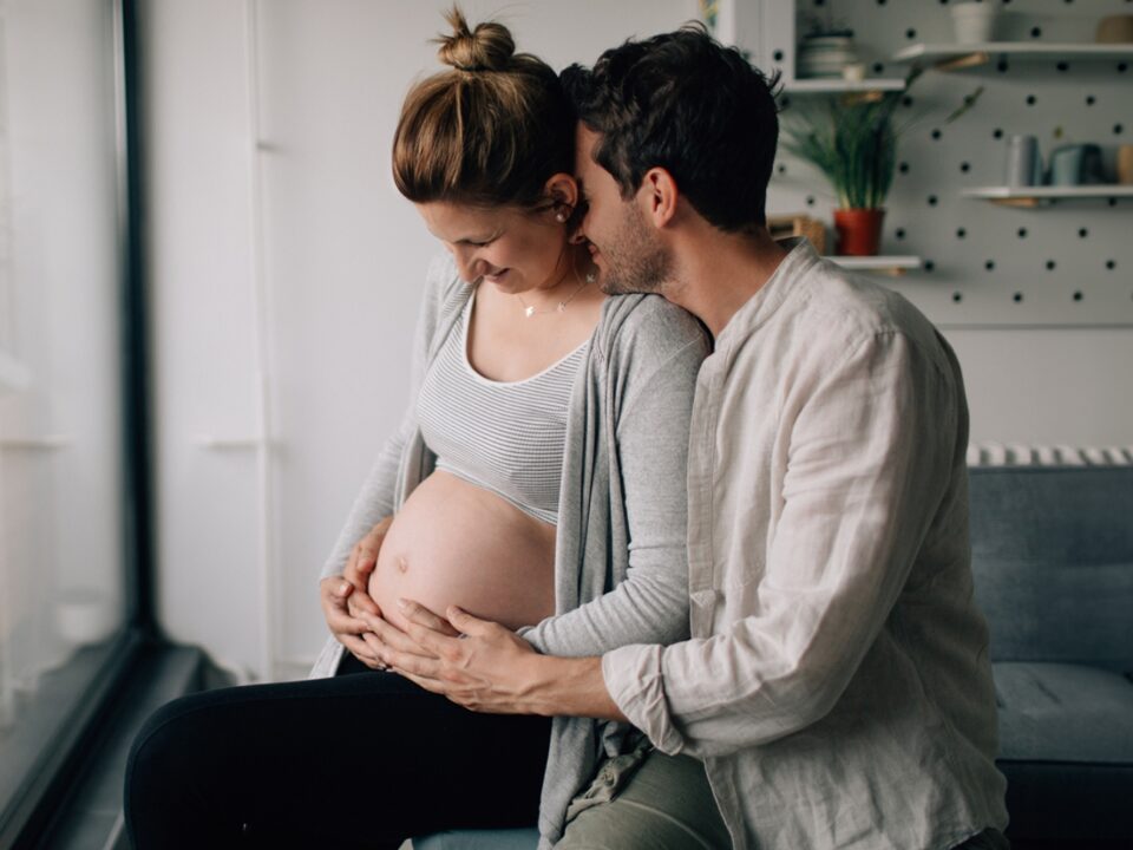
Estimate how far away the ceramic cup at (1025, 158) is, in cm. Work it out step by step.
Edges: (1024, 133), (1023, 188)
Physical size ≈ 12.1 cm
Size in pixels = √((1024 − 1023)² + (188 − 133)²) = 55 px
Focal length ≈ 1150 px
Depth = focal length × physical size / size in pixels = 1150 × 12.1 / 55 = 253.0 cm
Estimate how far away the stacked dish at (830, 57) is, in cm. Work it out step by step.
Edges: (796, 58), (857, 58)
Physical size ≈ 13.5 cm
Size in pixels = 857 − 796 = 61 px
Depth = focal length × physical size / size in pixels = 1150 × 13.5 / 61 = 254.5 cm
